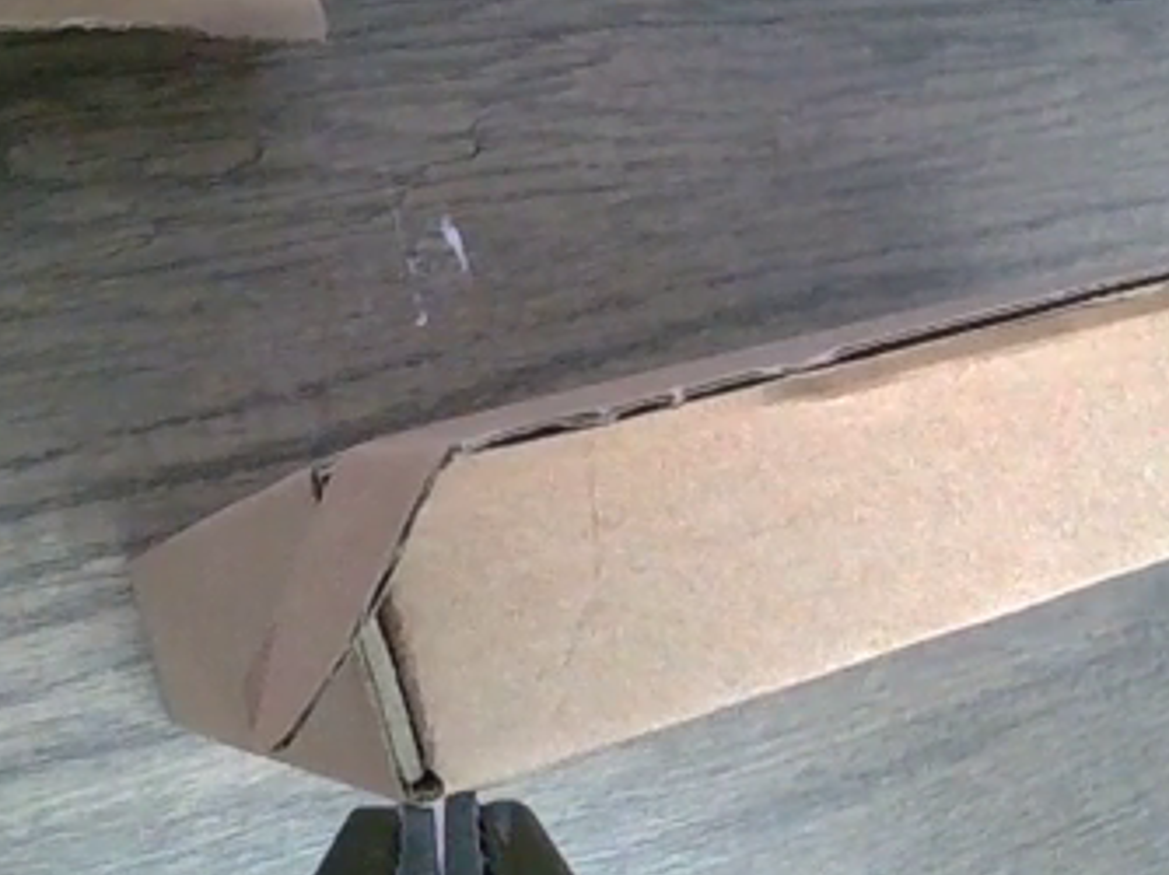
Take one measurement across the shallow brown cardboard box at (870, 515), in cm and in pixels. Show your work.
Actual size ≈ 3.1 cm
Opposite edges: (821, 337), (906, 644)
Apparent size = √((906 − 821)² + (644 − 337)²) = 319 px
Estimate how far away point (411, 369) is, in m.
0.266
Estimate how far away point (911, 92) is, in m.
0.318
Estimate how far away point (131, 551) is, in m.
0.243
